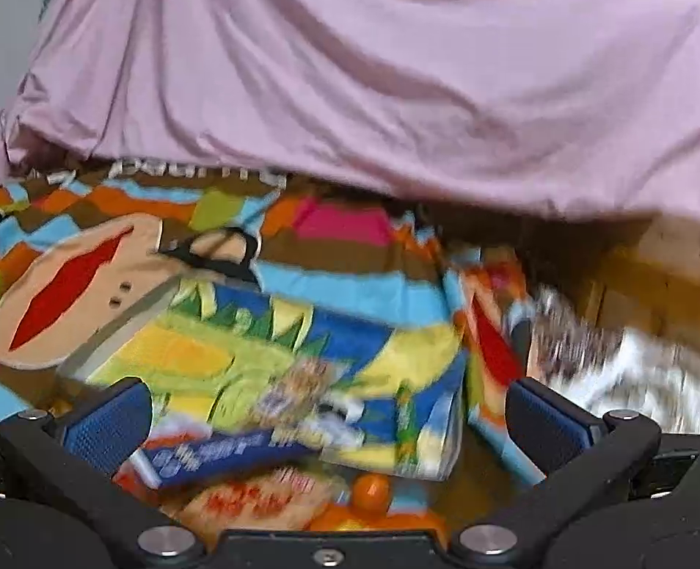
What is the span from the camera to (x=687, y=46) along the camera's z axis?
2.267ft

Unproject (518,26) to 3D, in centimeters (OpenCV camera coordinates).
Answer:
(27.2, -40.5, 77.3)

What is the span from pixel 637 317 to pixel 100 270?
2.348 feet

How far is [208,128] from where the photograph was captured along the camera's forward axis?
893 mm

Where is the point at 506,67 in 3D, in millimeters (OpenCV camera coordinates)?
(244, -329, 773)

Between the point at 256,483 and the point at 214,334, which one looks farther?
the point at 214,334

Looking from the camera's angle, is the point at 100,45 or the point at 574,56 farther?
the point at 100,45

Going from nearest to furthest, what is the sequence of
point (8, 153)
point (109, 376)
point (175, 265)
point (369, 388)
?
point (109, 376)
point (369, 388)
point (175, 265)
point (8, 153)

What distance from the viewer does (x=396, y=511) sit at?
392 mm

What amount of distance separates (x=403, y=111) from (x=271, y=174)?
232mm

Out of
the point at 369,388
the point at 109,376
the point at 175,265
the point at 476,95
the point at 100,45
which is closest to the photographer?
the point at 109,376

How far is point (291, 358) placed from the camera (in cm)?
59.8

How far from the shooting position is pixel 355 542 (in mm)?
59

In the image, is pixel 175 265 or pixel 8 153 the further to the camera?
pixel 8 153

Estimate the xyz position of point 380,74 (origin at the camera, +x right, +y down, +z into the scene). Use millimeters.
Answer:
(51, -337, 840)

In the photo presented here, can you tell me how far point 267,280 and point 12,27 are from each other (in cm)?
113.8

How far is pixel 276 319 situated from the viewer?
0.653 m

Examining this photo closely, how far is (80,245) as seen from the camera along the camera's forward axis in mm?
657

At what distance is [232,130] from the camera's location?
888 mm

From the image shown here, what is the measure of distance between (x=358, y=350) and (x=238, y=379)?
149 mm

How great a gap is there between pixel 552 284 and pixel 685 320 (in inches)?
15.96

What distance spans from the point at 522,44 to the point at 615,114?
181 millimetres

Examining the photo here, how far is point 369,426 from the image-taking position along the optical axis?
509 millimetres
